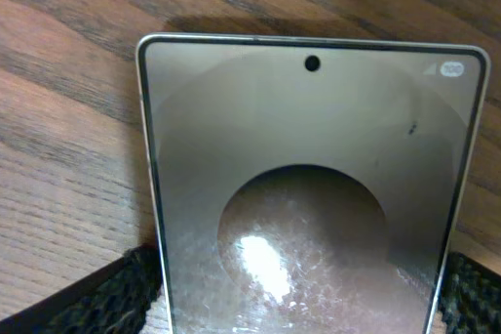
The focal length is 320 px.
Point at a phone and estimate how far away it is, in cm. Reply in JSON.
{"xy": [309, 130], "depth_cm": 8.0}
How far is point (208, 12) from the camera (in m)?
0.073
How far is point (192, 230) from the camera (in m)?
0.088
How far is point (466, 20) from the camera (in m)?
0.075
